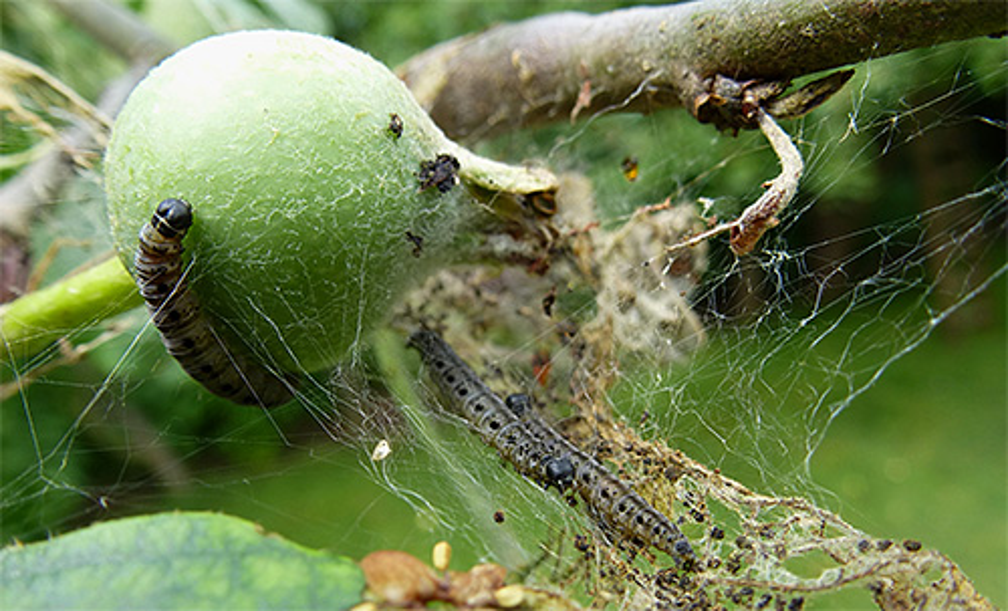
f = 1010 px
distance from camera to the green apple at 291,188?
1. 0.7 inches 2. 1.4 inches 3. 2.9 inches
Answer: 3.
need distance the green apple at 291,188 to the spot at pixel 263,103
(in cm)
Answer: 0.7 centimeters
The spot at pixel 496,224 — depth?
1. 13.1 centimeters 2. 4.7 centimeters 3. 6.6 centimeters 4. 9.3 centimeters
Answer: 4.
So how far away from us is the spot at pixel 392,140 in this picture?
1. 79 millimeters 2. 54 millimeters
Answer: 1.
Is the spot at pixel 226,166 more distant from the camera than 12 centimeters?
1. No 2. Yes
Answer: 1.
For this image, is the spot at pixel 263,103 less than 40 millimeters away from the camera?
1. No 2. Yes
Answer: 1.
